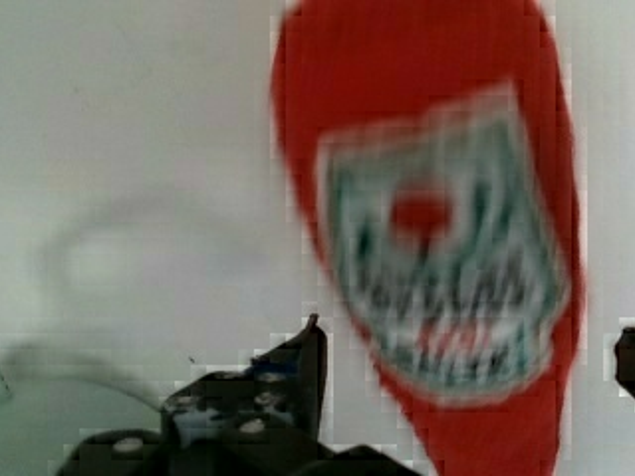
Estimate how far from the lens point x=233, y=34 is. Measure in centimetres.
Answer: 21.3 centimetres
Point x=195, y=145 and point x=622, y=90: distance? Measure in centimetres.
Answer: 14.8 centimetres
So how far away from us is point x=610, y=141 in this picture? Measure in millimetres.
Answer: 205 millimetres
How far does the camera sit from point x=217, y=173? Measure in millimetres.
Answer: 222 millimetres
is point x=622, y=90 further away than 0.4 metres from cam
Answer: no
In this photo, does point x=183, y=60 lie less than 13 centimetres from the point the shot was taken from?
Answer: no
